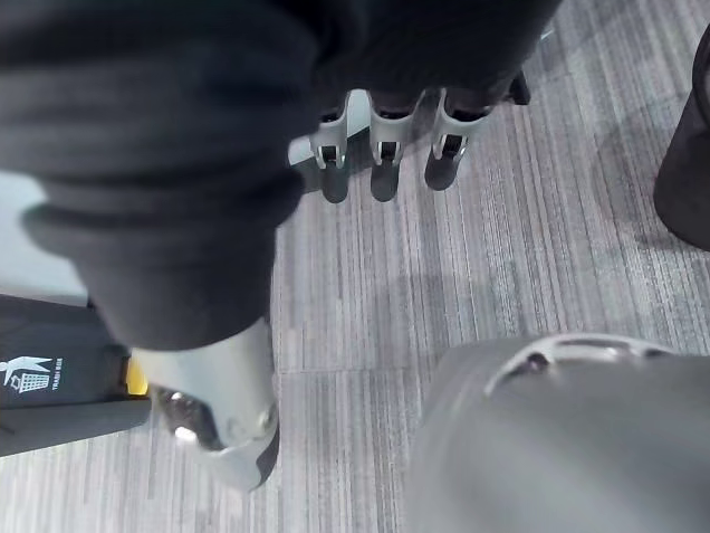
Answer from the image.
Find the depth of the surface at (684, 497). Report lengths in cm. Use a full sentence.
The surface at (684, 497) appears at a camera distance of 13.8 centimeters.
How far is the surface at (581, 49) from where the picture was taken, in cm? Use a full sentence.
The estimated depth of the surface at (581, 49) from the camera is 60.7 centimeters.
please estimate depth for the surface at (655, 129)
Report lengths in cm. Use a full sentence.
The surface at (655, 129) has a depth from the camera of 52.8 centimeters.
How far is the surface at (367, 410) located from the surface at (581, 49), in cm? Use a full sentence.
The real-world distance between the surface at (367, 410) and the surface at (581, 49) is approximately 74.3 centimeters.
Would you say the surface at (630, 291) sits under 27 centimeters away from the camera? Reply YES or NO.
NO
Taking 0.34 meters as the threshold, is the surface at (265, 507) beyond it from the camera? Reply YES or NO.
YES
